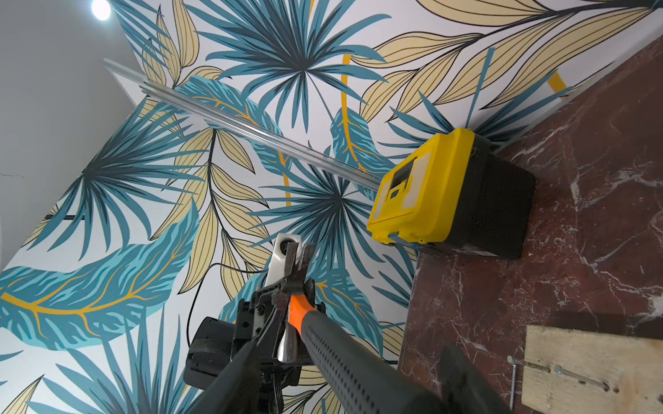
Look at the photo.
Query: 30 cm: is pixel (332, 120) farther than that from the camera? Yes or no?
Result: Yes.
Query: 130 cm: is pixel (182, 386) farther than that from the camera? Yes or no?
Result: No.
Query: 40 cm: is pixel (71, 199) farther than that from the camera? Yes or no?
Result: Yes.
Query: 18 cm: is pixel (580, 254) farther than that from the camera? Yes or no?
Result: Yes.
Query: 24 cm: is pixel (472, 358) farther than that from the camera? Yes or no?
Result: Yes.
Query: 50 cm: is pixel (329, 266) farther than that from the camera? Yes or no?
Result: Yes.
